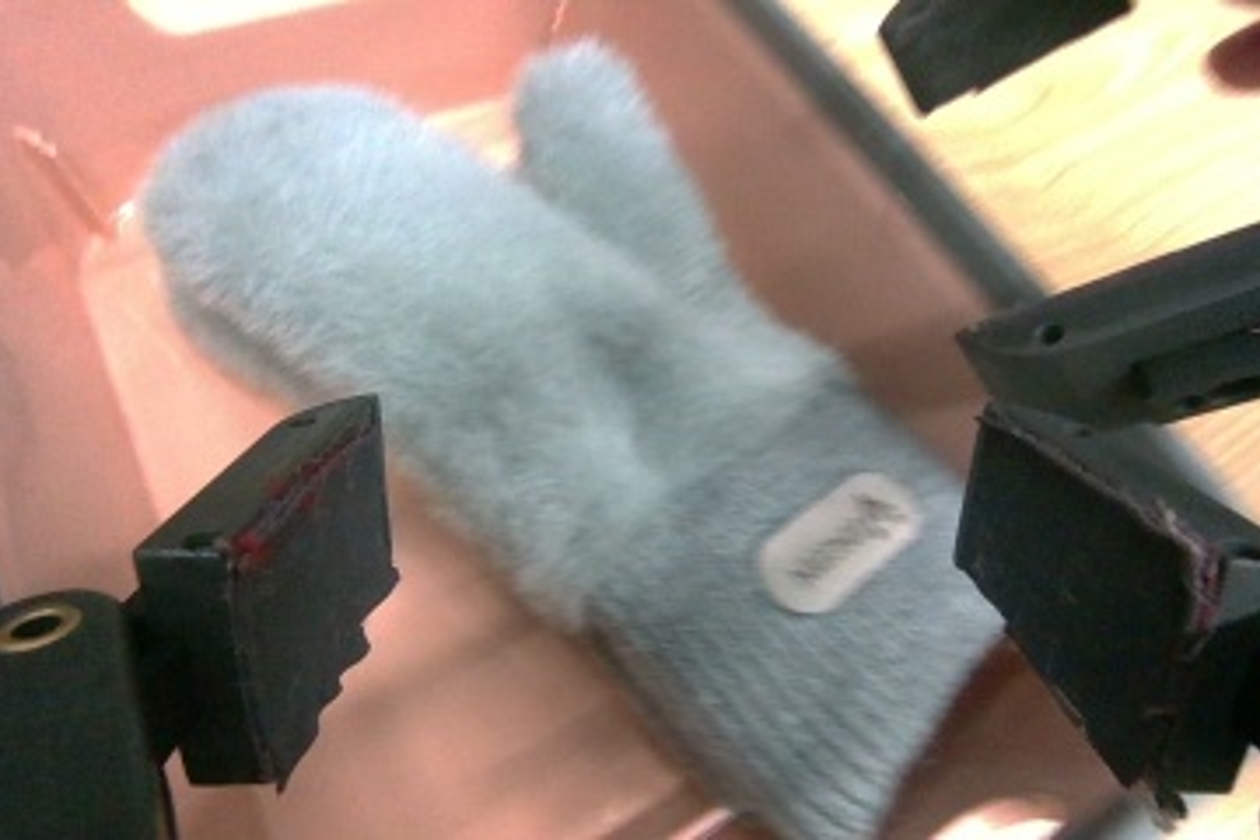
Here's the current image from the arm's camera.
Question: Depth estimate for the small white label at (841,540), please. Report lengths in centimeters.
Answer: 14 cm

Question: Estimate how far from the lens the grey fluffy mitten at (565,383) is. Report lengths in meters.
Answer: 0.15 m

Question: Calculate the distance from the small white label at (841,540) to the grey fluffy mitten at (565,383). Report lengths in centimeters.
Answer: 6 cm

